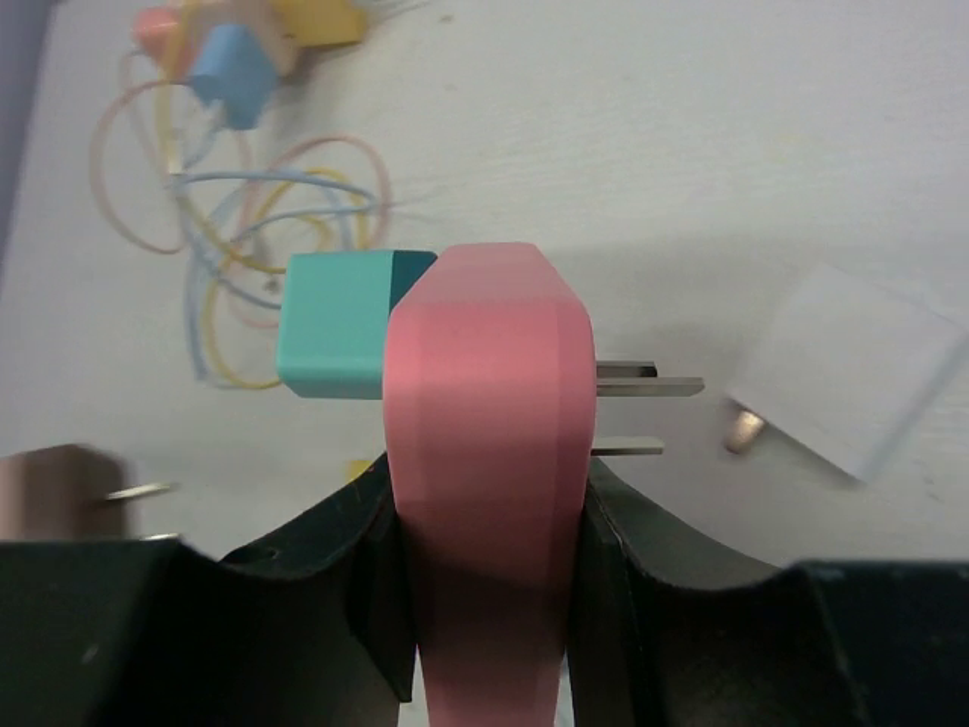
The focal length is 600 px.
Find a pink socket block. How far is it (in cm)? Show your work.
Location: (489, 359)
Opposite edges: (394, 485), (585, 485)
Size in the image = 585 - 394 = 191 px
Real size: about 2.9 cm
Depth = focal length * real size / size in the image = 600 * 2.9 / 191 = 9.1 cm
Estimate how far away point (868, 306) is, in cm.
18.8
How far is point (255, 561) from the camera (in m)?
0.07
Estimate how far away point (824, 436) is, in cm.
18.8
